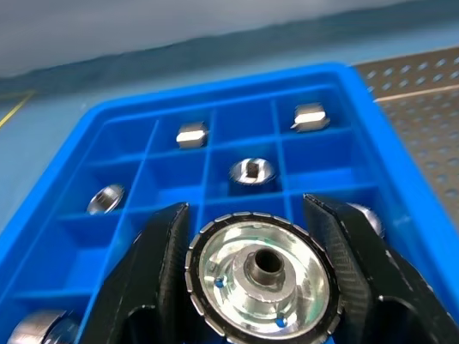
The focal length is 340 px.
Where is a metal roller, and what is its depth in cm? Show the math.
Location: (260, 279)
Endpoints: (187, 290), (337, 287)
Size in the image = √((337 − 187)² + (290 − 287)²) = 150 px
Real size ≈ 3.4 cm
Distance = focal length × real size / size in the image = 340 × 3.4 / 150 = 7.7 cm
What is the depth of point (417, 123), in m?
0.275
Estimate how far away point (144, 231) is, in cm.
8.0
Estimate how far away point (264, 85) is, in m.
0.260
